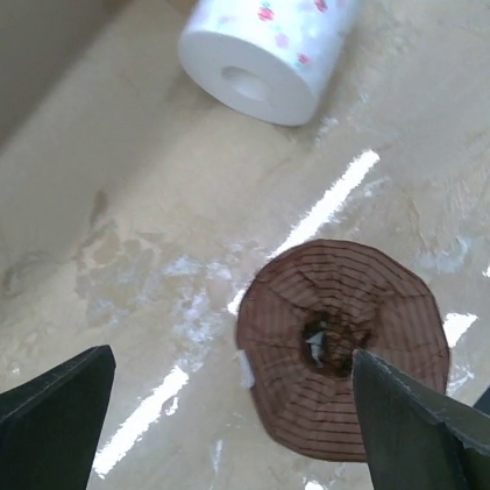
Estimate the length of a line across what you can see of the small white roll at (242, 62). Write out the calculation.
True size ≈ 11.4 cm
Endpoints: (182, 62), (335, 62)
Size in pixels = 335 - 182 = 153 px
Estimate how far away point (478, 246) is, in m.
0.349
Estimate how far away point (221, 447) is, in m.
0.349
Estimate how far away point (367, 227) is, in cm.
36.0
